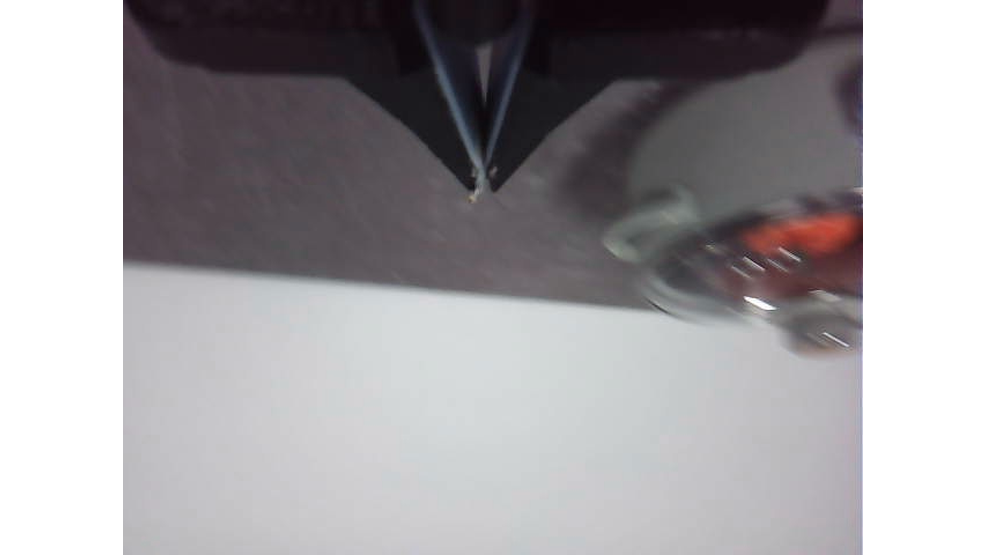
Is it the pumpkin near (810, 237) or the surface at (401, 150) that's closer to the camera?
The pumpkin near (810, 237).
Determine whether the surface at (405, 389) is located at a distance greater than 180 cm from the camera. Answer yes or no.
No.
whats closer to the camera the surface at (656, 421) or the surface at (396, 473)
The surface at (396, 473).
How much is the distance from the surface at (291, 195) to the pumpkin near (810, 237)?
48.7 cm.
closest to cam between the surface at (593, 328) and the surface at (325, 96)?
The surface at (325, 96).
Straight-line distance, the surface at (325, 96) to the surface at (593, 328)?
58.4 cm.
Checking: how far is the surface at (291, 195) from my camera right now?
56.4 cm.
